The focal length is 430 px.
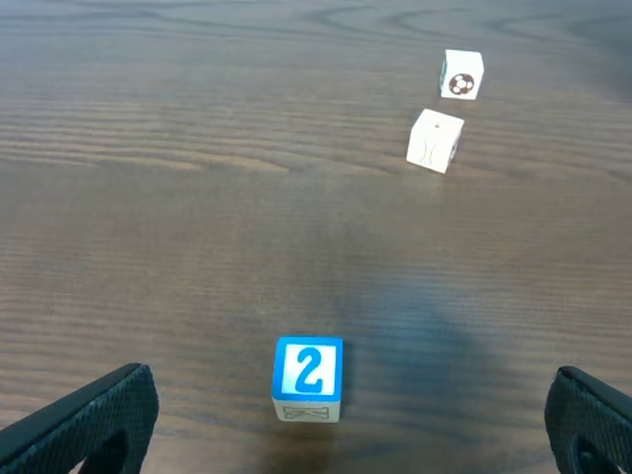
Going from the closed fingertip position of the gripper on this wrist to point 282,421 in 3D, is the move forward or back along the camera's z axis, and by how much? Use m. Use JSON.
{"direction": "forward", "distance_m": 0.109}

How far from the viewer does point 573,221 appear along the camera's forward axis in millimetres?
276

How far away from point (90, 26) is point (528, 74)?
1.460 feet

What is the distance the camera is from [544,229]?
27.2 cm

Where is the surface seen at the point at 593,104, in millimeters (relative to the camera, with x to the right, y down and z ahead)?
(246, -118, 359)

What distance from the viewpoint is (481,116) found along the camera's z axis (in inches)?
13.82

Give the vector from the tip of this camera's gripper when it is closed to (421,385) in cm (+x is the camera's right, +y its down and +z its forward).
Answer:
(4.7, 4.1, 11.7)

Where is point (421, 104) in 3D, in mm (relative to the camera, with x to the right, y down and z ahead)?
(92, -114, 363)

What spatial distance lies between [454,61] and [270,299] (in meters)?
0.254

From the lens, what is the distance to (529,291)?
243mm

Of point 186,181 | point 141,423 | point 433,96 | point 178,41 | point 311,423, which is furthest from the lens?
point 178,41

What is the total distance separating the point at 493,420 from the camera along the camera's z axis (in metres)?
0.199

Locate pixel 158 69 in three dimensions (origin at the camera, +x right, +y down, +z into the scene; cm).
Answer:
(-14.4, -15.5, 40.4)

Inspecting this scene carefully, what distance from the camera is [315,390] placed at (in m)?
0.181

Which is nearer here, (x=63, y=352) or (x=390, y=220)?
(x=63, y=352)

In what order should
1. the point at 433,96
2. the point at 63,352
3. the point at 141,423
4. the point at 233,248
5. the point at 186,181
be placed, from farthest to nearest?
the point at 433,96
the point at 186,181
the point at 233,248
the point at 63,352
the point at 141,423

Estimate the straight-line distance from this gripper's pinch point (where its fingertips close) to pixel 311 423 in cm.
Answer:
12.1

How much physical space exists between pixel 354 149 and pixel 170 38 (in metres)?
0.248

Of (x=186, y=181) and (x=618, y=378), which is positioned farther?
(x=186, y=181)

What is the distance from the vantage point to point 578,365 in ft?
0.702

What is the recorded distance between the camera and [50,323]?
0.241 meters

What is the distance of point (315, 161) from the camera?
1.045ft

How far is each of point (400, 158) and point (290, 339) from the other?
17.9cm

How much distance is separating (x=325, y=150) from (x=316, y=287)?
0.122m

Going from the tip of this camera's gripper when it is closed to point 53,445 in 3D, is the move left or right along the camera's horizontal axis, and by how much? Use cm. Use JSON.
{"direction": "left", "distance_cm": 4.6}

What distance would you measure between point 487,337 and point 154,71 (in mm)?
362
